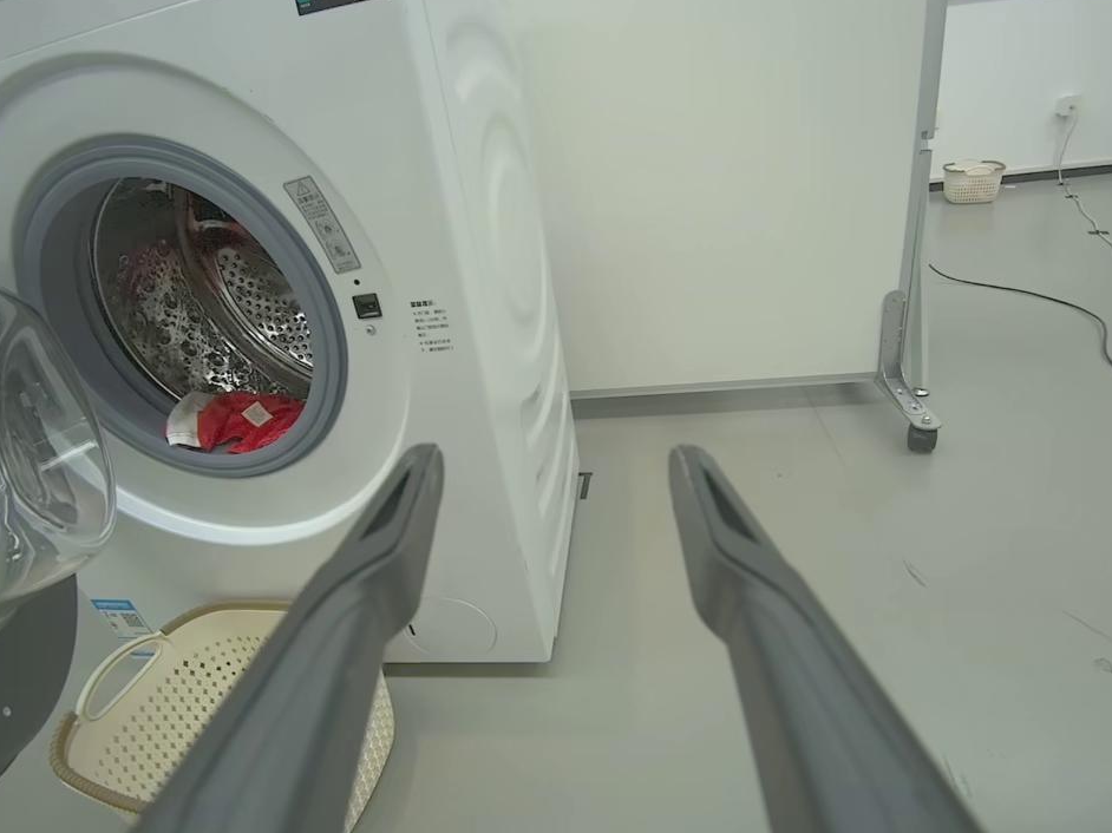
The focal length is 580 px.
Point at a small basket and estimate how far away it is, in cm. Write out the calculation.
Position in the image: (122, 747)
Opposite edges: (82, 793), (216, 606)
Span in pixels = sqrt((216 - 82)^2 + (793 - 606)^2) = 230 px
True span ≈ 22.2 cm
Depth = focal length * true span / span in pixels = 580 * 22.2 / 230 = 56.0 cm
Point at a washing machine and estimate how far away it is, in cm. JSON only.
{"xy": [221, 163], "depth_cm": 44.5}
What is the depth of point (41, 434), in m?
0.422
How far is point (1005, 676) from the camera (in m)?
0.544
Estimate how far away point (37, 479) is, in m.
0.407
